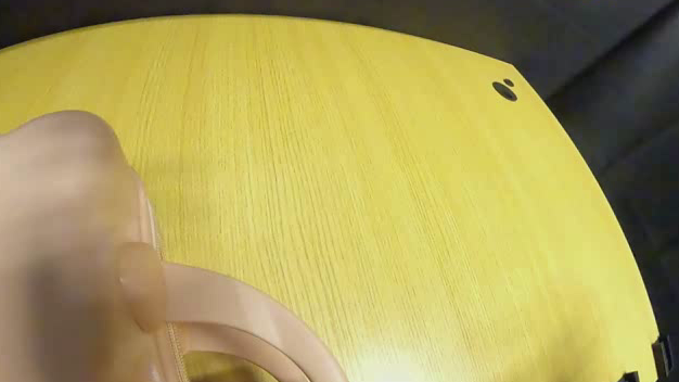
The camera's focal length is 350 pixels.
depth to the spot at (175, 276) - 12.2 centimetres
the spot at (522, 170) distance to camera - 46.6 centimetres
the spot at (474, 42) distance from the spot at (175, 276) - 69.2 centimetres
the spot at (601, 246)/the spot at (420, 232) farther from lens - the spot at (601, 246)
